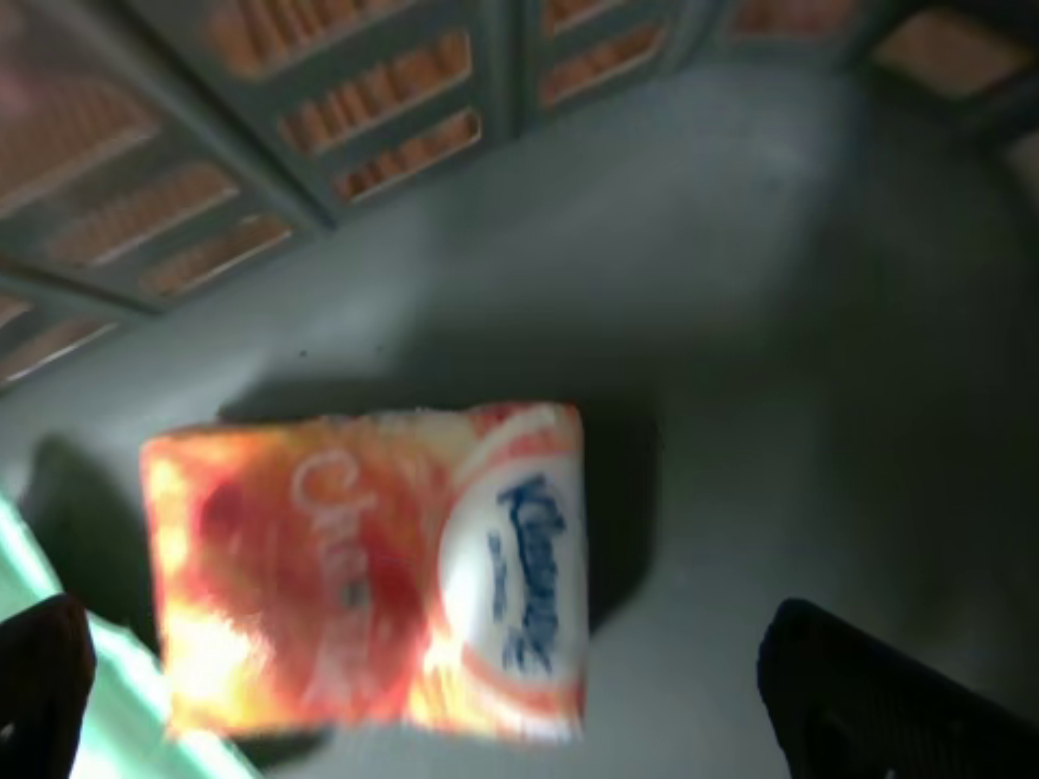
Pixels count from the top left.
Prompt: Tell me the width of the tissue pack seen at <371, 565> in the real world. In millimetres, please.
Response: Approximately 49 mm.

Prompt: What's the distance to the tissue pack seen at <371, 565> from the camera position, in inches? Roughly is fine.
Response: 4 in.

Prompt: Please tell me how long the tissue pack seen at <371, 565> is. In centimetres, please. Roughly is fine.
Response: Somewhere around 7 cm.

